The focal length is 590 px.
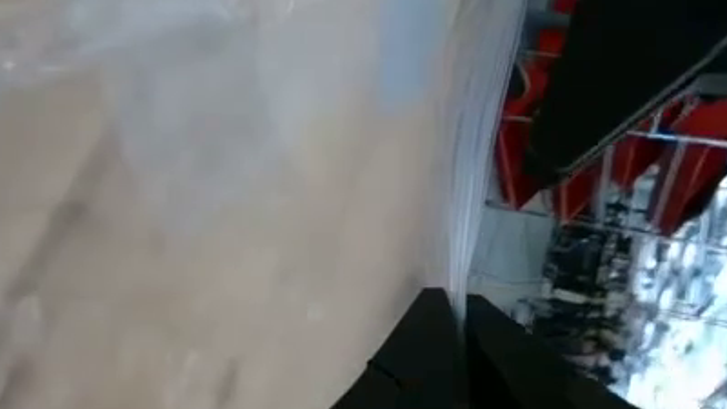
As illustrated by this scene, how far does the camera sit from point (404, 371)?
7.2 centimetres

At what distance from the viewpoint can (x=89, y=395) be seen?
217 mm

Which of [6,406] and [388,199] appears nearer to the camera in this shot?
[6,406]

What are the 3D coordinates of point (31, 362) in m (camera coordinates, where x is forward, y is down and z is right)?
(0.192, 0.051, -0.105)

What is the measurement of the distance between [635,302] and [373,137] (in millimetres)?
3882

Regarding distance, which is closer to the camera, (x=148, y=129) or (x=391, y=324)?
(x=148, y=129)

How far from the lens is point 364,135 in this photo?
0.383 meters

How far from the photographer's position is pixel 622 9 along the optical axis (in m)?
0.116

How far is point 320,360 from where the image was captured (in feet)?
1.286

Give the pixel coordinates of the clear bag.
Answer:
(453, 229)

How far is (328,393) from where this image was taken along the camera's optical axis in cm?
41.6

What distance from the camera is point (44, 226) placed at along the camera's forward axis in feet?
0.614

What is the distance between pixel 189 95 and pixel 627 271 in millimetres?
4016

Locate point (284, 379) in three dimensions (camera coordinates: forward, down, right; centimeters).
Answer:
(35.1, 10.4, -4.6)

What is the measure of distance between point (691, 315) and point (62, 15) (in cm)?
412.1

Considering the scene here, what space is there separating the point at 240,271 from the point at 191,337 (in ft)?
0.131

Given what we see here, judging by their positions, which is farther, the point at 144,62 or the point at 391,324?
the point at 391,324

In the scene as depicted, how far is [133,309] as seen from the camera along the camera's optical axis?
8.99 inches
